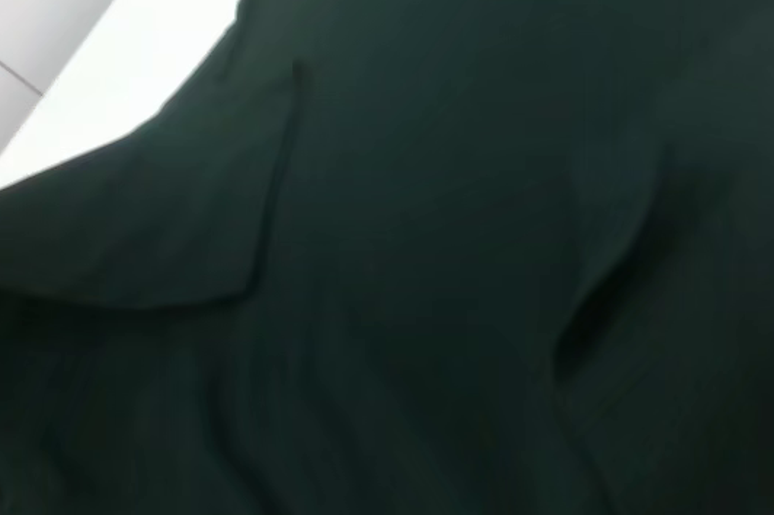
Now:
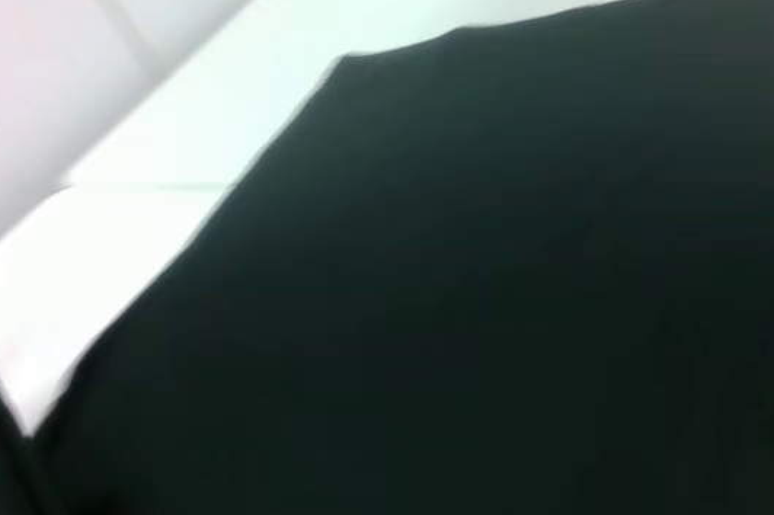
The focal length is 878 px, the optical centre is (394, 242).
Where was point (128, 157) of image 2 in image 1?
out of view
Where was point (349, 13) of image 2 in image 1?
out of view
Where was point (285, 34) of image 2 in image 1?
out of view
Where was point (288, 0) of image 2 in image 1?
out of view
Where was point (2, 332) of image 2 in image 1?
[162, 27]
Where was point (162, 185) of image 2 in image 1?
out of view
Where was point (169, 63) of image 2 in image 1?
out of view
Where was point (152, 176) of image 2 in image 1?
out of view
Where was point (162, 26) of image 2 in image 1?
out of view
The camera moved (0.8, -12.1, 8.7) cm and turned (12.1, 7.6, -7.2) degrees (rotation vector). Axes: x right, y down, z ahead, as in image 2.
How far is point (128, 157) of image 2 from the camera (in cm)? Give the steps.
In image 1: out of view, so can't triangulate
Depth by eye ≈ 82.9 cm
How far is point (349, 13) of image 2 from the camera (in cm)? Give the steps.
In image 1: out of view, so can't triangulate
Depth by eye ≈ 85.0 cm
